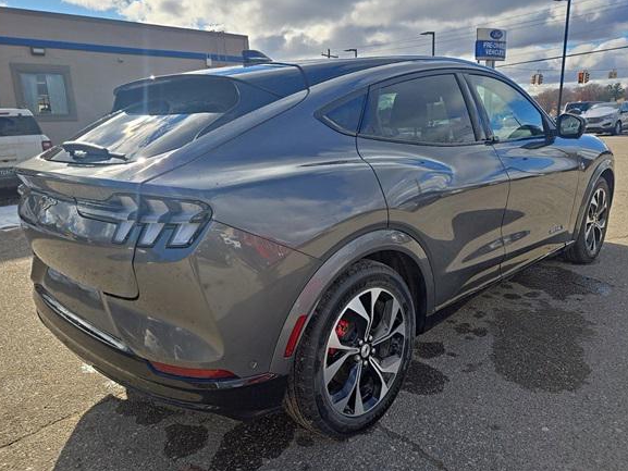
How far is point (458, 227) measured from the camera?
268cm

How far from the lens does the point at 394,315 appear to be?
237 centimetres

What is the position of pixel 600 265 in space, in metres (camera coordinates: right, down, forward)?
(2.77, 0.30, 4.56)

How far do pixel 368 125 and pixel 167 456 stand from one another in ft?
6.06

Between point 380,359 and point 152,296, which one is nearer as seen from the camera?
point 152,296

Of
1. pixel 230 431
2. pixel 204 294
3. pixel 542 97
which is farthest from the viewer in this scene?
pixel 542 97

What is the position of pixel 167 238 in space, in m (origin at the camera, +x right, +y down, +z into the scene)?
(-0.53, 0.01, 1.65)

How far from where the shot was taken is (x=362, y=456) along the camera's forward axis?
6.96 feet

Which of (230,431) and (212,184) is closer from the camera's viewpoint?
(212,184)

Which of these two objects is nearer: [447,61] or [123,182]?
[123,182]

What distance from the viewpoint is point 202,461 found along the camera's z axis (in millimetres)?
2084

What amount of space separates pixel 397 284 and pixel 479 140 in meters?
1.21

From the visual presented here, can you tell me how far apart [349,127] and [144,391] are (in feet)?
4.89

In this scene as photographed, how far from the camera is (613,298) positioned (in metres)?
3.81

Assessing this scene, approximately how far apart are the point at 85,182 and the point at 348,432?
1.60m

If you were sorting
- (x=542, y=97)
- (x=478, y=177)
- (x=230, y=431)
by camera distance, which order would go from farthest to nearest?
(x=542, y=97)
(x=478, y=177)
(x=230, y=431)

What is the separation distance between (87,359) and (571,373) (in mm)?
2634

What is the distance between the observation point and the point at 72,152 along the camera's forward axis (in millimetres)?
2174

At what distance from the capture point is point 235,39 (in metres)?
20.9

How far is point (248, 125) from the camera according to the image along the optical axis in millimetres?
1966

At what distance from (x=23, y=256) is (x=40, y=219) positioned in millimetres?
3606

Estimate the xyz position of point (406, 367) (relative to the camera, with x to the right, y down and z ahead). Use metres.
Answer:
(0.49, 0.70, 2.47)

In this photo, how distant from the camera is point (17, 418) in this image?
93.8 inches
